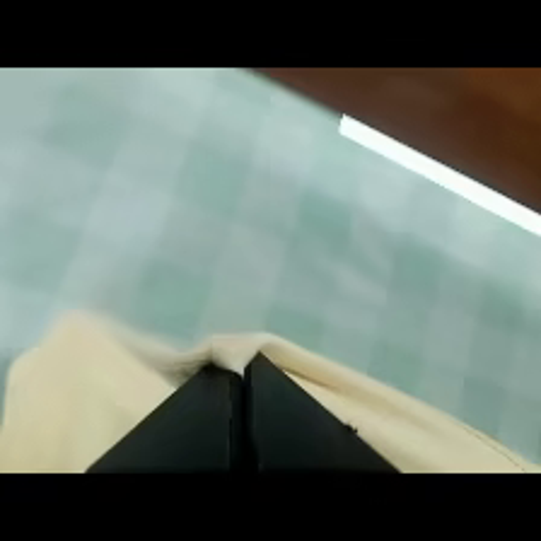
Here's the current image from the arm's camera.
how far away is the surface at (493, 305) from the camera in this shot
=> approximately 16.0 inches
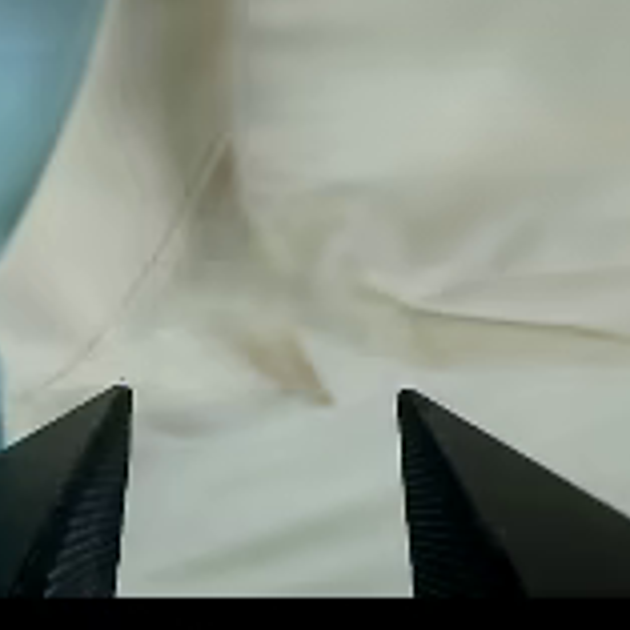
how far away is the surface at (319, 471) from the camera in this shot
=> approximately 9.8 inches
